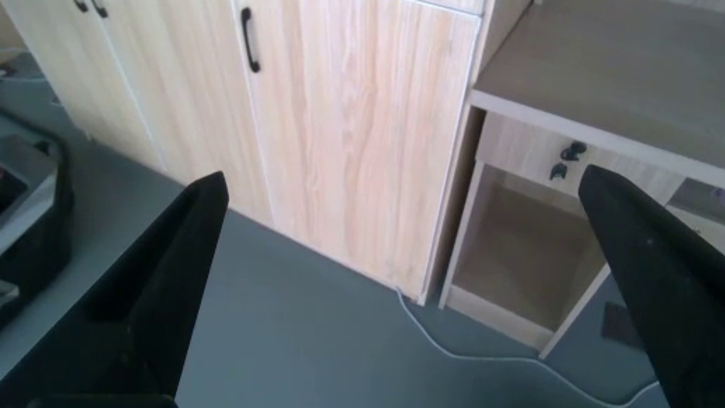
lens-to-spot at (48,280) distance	104 cm
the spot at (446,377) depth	97 cm
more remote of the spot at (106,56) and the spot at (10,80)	the spot at (10,80)
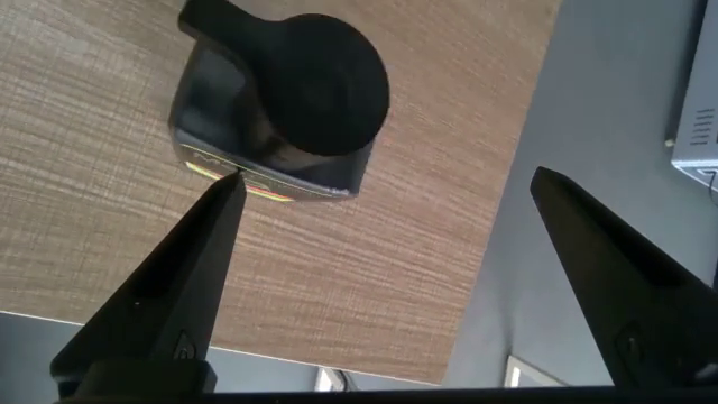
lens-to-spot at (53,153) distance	17 cm
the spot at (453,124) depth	25 cm
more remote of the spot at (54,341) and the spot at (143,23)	the spot at (54,341)
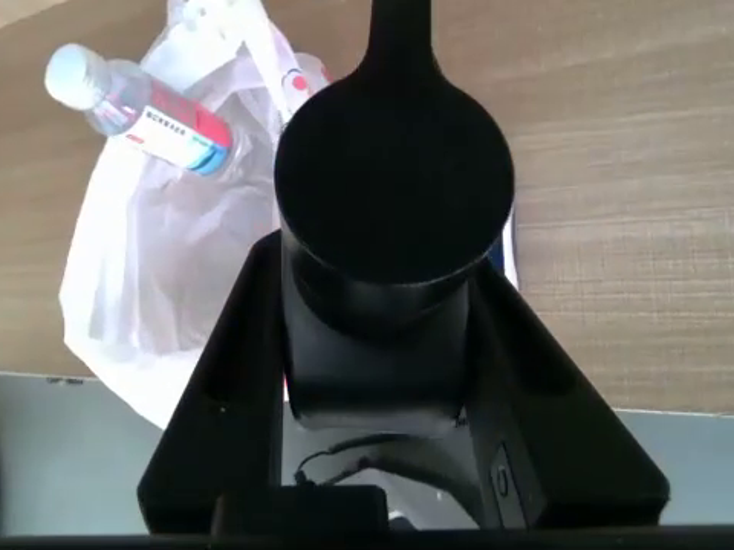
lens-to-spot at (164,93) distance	37 cm
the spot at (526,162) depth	41 cm
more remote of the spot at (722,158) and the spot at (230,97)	the spot at (230,97)
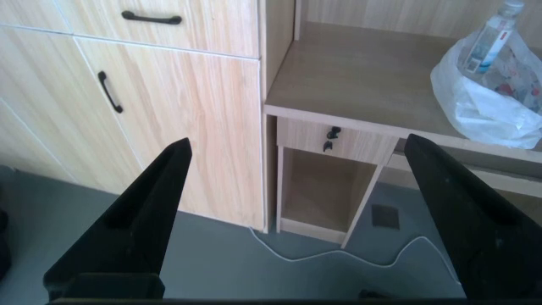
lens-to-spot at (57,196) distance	109 cm
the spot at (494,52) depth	57 cm
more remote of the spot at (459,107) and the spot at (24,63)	the spot at (24,63)
